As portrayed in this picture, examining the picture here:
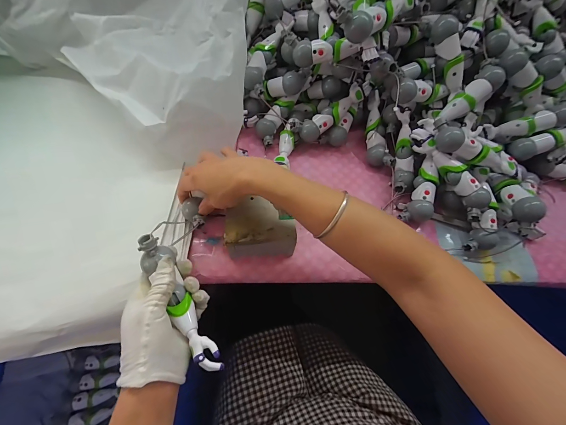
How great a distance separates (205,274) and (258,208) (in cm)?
11.7

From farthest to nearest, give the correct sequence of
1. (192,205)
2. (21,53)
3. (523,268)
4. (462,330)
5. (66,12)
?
(21,53)
(66,12)
(523,268)
(192,205)
(462,330)

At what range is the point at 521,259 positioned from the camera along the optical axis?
1.367ft

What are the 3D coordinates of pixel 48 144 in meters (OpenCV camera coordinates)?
(-0.377, -0.109, 0.430)

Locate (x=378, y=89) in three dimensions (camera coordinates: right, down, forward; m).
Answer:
(0.172, -0.221, 0.481)

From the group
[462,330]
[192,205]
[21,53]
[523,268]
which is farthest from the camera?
[21,53]

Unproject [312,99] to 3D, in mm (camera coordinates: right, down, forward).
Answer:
(54, -211, 498)

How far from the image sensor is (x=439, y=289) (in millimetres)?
245

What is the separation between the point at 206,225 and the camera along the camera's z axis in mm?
407

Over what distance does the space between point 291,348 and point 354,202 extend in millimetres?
355

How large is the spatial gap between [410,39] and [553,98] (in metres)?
0.26

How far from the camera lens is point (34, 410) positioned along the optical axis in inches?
22.68

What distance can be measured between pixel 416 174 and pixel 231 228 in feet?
1.02

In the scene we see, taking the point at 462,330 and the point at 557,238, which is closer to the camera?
the point at 462,330

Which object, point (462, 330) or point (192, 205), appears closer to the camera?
point (462, 330)

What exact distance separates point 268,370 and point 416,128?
48.1cm

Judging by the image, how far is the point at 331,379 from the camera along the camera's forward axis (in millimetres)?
484

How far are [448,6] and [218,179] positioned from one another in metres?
0.49

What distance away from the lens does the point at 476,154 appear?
0.39 metres

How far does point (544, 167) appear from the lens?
469mm

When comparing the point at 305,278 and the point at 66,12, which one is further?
the point at 66,12

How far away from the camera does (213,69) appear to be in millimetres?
376

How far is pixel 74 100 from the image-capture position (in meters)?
0.53
